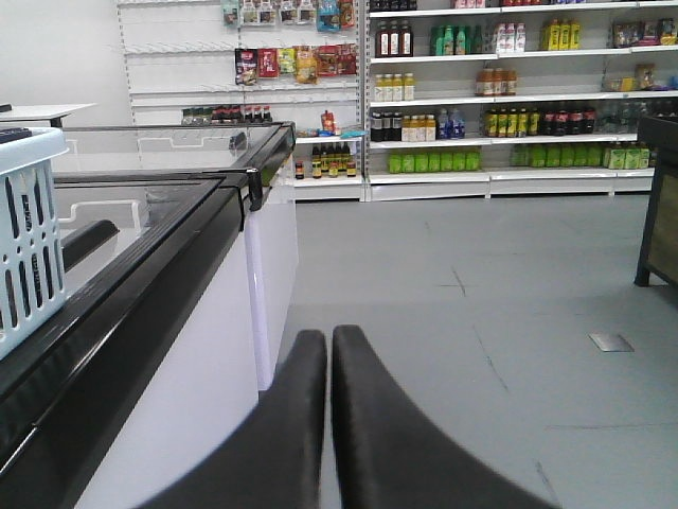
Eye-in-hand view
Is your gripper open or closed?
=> My gripper is closed.
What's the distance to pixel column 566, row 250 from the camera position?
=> 2.9 m.
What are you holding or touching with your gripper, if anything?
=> I am not holding or touching anything.
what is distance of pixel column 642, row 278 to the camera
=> 2.4 m.
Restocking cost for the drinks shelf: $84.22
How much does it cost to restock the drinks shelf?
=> $84.22
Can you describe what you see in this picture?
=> I see a shop interior with a gray floor, a black-rimmed white chest on the left, and white shelves stocked with bottles and packets along the back wall.
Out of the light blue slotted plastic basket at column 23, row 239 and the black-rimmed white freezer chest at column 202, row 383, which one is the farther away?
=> The black-rimmed white freezer chest.
